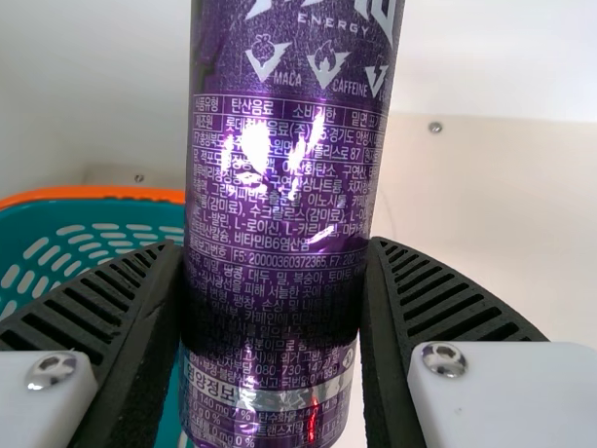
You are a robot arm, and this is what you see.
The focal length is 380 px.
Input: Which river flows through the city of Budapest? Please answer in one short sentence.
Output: The Danube flows through Budapest.
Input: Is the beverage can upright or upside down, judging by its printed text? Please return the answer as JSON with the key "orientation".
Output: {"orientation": "upright"}
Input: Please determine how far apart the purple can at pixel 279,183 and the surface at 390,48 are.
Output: 0.044 meters
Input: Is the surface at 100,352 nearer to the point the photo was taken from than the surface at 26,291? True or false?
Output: true
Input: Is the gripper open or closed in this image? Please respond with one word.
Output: Closed
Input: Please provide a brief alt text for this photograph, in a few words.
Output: Robotic gripper holding a printed drink can
